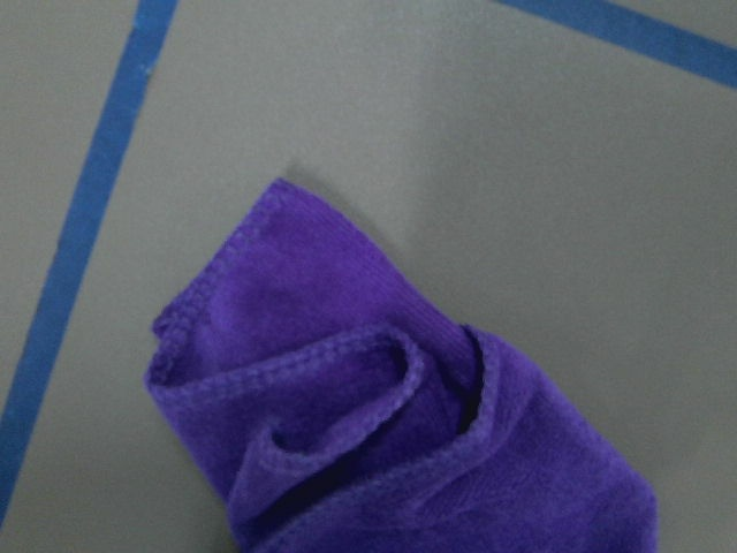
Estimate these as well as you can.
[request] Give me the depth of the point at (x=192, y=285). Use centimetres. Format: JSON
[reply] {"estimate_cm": 14.2}
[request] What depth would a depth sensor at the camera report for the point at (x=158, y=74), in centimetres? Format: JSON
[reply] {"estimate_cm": 14.8}
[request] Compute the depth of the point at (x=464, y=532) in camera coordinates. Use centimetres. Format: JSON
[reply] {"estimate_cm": 13.9}
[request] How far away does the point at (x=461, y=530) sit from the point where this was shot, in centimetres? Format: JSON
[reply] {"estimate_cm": 13.9}
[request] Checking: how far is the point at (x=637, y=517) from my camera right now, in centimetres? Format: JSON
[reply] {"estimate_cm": 14.1}
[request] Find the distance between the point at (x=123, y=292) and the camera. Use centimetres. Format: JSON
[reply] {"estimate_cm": 15.2}
